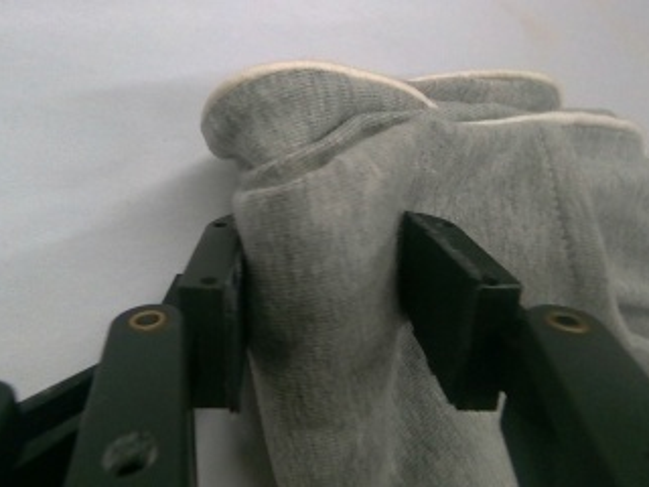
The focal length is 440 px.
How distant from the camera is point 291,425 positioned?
0.279 ft

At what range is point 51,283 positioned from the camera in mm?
90

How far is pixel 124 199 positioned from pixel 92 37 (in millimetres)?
49

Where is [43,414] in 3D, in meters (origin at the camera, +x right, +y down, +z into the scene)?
(-0.039, 0.024, 0.057)

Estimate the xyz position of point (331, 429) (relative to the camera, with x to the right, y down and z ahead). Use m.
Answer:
(0.001, 0.036, 0.085)

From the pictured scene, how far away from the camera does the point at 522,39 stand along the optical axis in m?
0.236

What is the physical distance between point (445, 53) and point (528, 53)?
0.212ft

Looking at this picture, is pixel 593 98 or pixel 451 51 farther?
pixel 593 98

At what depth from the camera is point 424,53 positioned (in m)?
0.189

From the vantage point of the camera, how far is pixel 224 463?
9.5 cm

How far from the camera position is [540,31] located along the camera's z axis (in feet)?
0.816

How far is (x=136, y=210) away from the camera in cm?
10.5

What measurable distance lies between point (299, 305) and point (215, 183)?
0.173ft

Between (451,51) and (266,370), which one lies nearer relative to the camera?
(266,370)

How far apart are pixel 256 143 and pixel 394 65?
10.8cm

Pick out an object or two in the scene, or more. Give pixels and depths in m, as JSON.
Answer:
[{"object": "garment", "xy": [329, 203], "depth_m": 0.082}]

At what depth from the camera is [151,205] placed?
108mm

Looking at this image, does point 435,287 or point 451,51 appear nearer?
point 435,287
